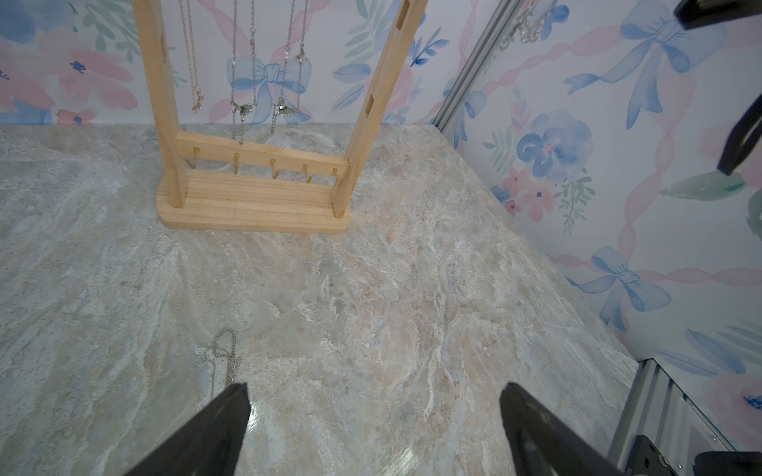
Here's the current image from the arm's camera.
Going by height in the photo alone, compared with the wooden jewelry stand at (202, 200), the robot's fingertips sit lower.
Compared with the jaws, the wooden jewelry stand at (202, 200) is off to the left.
